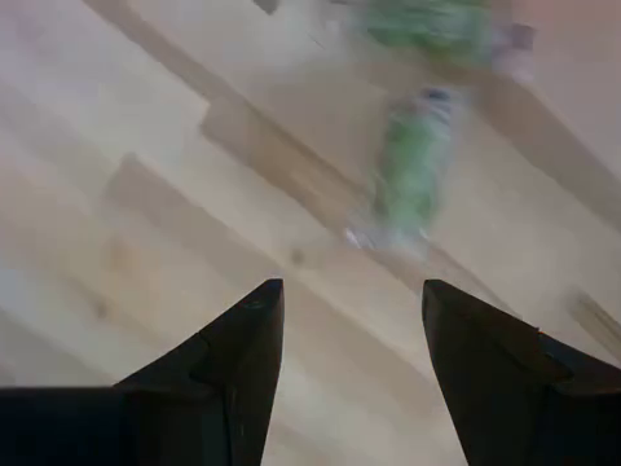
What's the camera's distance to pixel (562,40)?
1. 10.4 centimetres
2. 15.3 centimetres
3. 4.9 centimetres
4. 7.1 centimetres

2

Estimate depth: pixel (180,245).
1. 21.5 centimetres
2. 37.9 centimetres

1

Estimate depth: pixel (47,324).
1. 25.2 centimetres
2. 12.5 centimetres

1

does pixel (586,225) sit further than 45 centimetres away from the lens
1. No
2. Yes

1

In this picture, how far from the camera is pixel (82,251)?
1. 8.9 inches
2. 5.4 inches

1

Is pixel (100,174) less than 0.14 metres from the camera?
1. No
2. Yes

1

